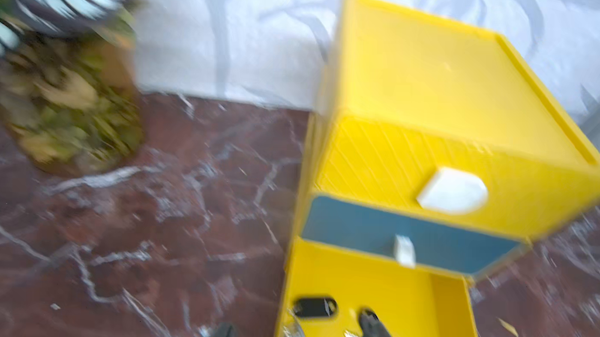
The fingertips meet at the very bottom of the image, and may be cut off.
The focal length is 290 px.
In this image, how far are the gripper's fingertips from the yellow box at [433, 96]? In cm, please. Format: JSON
Answer:
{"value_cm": 18.0}
